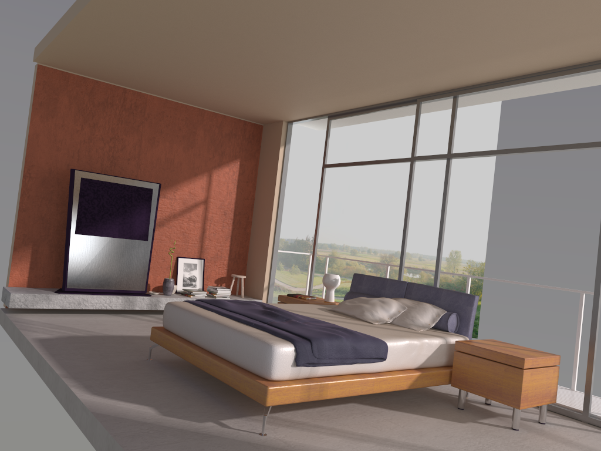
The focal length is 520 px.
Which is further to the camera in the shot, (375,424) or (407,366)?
(407,366)

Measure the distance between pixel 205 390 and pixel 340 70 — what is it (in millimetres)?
3580

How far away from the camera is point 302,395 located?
3493mm

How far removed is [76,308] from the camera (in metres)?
6.55

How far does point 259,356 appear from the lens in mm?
3505

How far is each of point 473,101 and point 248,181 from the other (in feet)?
12.8

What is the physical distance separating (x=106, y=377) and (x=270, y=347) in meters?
1.58

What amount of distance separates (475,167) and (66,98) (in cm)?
2153

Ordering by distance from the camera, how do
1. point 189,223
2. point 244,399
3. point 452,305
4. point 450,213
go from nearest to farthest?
1. point 244,399
2. point 452,305
3. point 189,223
4. point 450,213

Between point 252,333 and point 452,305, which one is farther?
point 452,305

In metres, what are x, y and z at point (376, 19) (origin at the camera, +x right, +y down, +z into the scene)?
(0.63, -1.71, 4.32)

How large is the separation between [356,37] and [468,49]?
1019 mm

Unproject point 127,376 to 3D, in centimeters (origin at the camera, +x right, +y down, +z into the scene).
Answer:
(-142, 123, 426)

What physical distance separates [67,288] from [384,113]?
478 cm

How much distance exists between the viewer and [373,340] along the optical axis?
156 inches

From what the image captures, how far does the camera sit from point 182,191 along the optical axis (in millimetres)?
7969

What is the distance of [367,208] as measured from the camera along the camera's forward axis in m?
25.2

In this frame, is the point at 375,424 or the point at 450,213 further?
the point at 450,213

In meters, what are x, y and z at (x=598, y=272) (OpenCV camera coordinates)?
(2.56, 0.40, 4.46)

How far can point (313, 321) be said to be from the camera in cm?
443

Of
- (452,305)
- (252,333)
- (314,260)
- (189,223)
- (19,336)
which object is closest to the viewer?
(252,333)

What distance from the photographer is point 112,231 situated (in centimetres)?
692

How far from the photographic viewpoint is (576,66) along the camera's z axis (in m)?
4.79
